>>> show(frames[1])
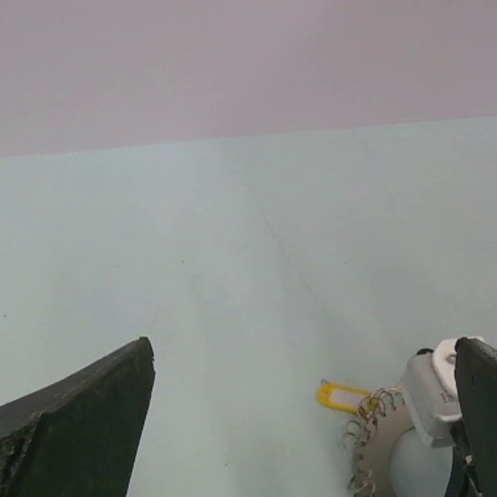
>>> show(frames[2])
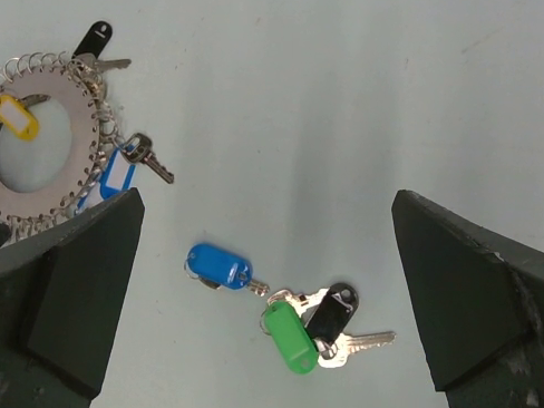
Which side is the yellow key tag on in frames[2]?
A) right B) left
B) left
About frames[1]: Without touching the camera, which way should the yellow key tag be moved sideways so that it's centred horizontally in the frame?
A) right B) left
B) left
